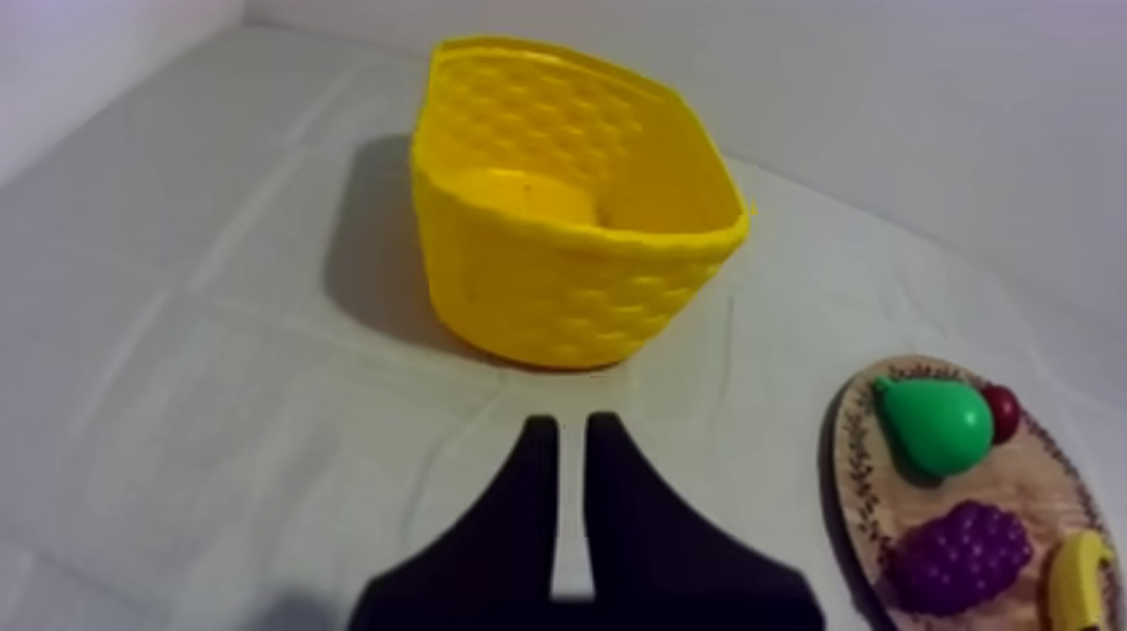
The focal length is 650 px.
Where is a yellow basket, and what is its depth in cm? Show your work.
Pixel: (530, 262)
Opposite edges: (413, 174), (733, 249)
Apparent size = √((733 - 413)² + (249 - 174)²) = 329 px
Physical size ≈ 17.4 cm
Depth = focal length · physical size / apparent size = 650 · 17.4 / 329 = 34.4 cm
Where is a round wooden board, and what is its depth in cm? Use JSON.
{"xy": [1027, 480], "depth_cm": 43.6}
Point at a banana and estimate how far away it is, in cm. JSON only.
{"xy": [1074, 573], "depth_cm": 33.2}
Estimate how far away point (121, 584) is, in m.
0.222
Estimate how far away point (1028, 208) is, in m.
0.676
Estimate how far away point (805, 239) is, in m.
0.638
